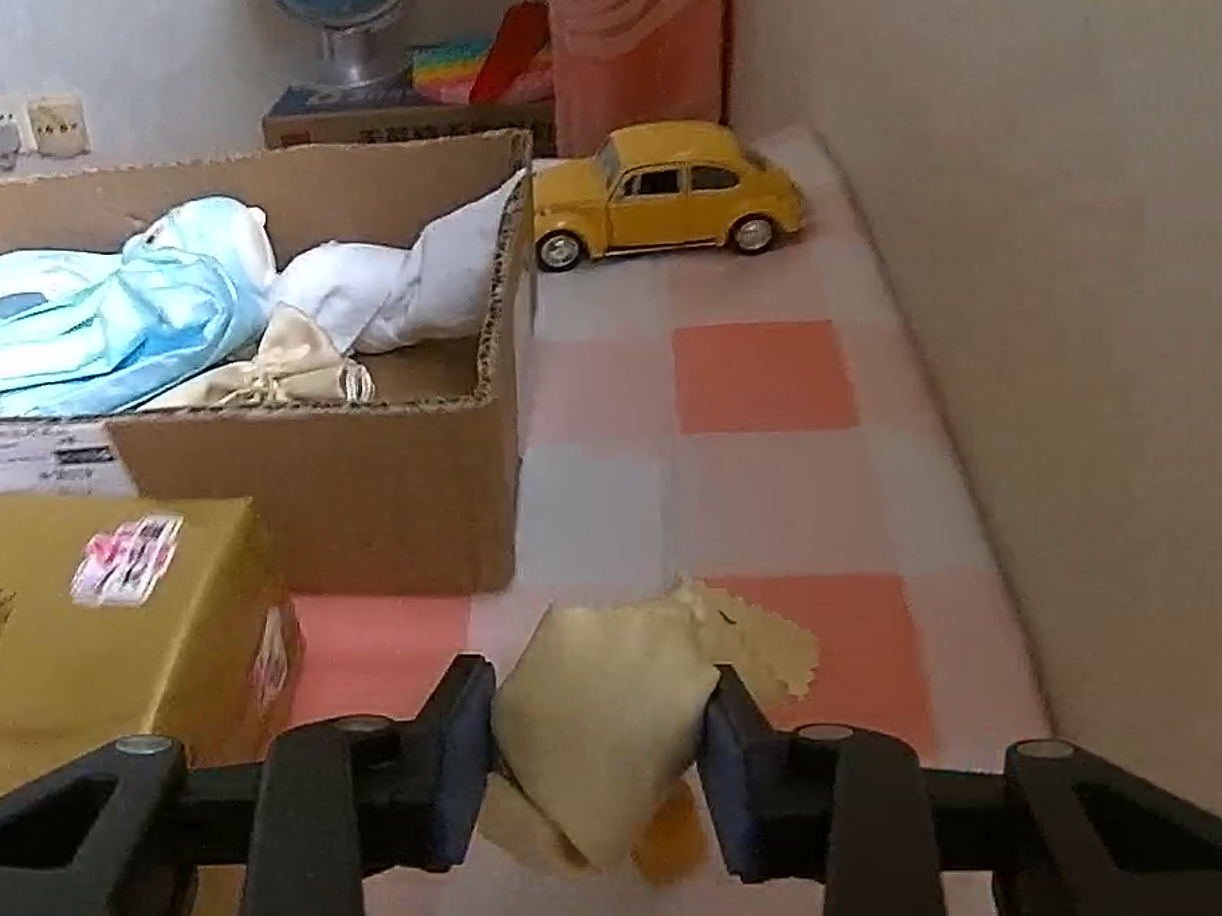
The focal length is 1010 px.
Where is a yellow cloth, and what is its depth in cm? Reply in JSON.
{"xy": [598, 742], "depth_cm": 13.1}
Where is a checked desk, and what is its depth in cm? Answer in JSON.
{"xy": [766, 373], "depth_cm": 31.8}
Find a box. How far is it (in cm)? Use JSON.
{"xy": [189, 474], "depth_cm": 21.9}
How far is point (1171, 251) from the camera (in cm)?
16.7
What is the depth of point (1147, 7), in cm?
16.3
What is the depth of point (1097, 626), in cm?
19.9
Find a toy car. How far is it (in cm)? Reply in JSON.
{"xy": [665, 192], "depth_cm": 36.3}
